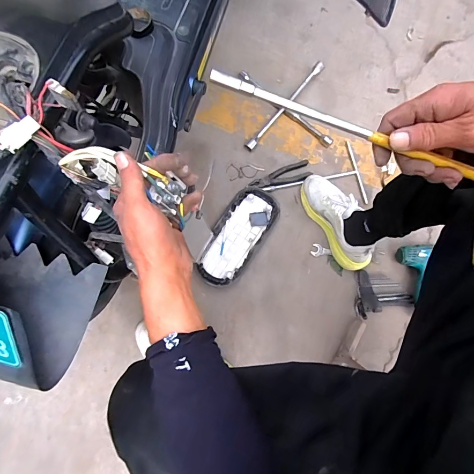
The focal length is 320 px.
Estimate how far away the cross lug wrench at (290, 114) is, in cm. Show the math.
Opposite edges: (244, 147), (330, 137)
True span across the line of sight ≈ 25.0 cm
Span in pixels = √((330 − 244)² + (147 − 137)²) = 87 px
Distance from the camera = focal length × true span / span in pixels = 320 × 25.0 / 87 = 92.0 cm
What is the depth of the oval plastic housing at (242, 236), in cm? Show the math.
Opposite edges: (267, 192), (207, 283)
True span across the line of sight ≈ 29.0 cm
Span in pixels = √((267 − 207)² + (283 − 192)²) = 109 px
Distance from the camera = focal length × true span / span in pixels = 320 × 29.0 / 109 = 85.1 cm
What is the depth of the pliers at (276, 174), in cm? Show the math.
Opposite edges: (248, 184), (307, 165)
True span across the line of sight ≈ 17.2 cm
Span in pixels = √((307 − 248)² + (184 − 165)²) = 62 px
Distance from the camera = focal length × true span / span in pixels = 320 × 17.2 / 62 = 88.8 cm
